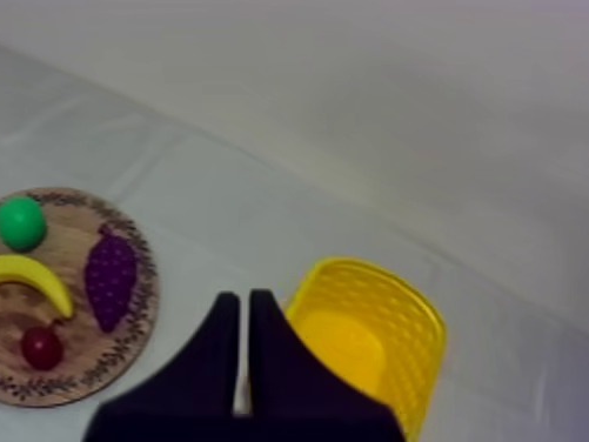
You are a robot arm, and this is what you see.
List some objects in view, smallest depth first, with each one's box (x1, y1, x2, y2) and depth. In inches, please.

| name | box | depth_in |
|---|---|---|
| red toy fruit | [21, 327, 63, 370] | 17.2 |
| purple toy grapes | [85, 225, 138, 333] | 19.6 |
| yellow plastic basket | [286, 257, 446, 442] | 22.3 |

